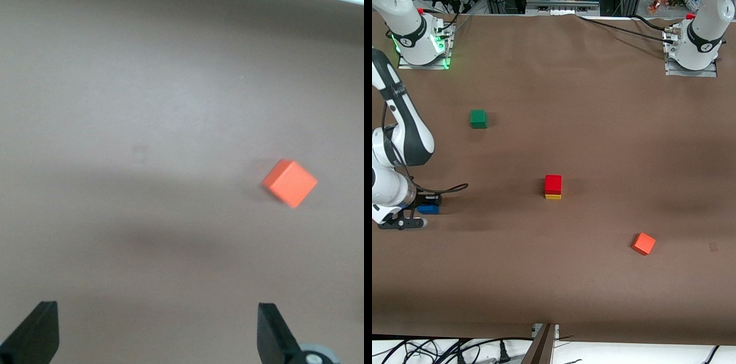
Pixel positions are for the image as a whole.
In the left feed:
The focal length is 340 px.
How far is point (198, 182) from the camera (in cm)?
53.2
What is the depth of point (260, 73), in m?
0.51
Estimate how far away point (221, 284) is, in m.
0.56
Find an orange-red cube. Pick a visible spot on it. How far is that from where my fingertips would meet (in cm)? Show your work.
Where the fingertips would meet: at (158, 310), depth ≈ 16.4 cm
Orange-red cube: at (289, 183), depth ≈ 49.1 cm
Forward = object depth - fingertip depth = 49.1 - 16.4 = 32.7 cm
Right of the fingertips ≈ 16.8 cm
Down from the fingertips ≈ -6.1 cm
Distance = sqrt(forward^2 + right^2 + down^2) = sqrt(32.7^2 + 16.8^2 + (-6.1)^2) = 37.3 cm
